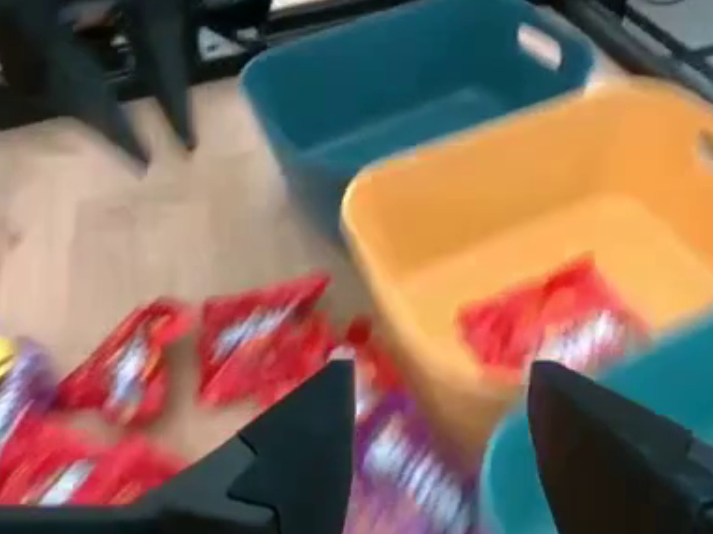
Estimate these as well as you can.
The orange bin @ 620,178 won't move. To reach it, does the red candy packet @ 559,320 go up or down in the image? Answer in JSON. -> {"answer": "up"}
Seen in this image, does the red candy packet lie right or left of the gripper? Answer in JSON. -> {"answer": "right"}
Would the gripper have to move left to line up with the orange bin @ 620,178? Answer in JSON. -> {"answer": false}
